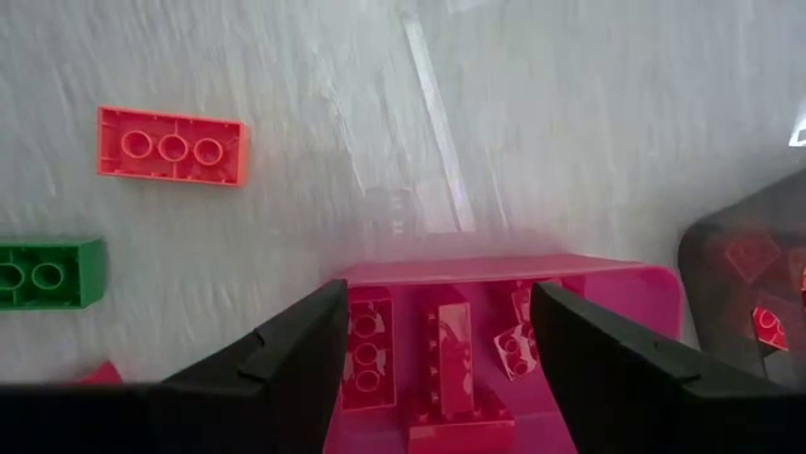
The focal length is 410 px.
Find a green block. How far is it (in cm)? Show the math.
Pixel: (52, 269)
Edge pixels: (52, 240), (52, 308)
Size in pixels = 308 - 240 = 68 px
True size ≈ 3.3 cm
Depth = focal length · true size / size in pixels = 410 · 3.3 / 68 = 19.9 cm
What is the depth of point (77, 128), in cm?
20.7
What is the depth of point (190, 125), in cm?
19.7
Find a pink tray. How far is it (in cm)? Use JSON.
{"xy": [634, 289], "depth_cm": 24.0}
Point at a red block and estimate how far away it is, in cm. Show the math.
Pixel: (166, 146)
Edge pixels: (168, 179), (174, 115)
Size in pixels = √((174 - 168)² + (179 - 115)²) = 64 px
True size ≈ 3.1 cm
Depth = focal length · true size / size in pixels = 410 · 3.1 / 64 = 19.9 cm
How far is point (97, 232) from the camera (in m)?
0.21
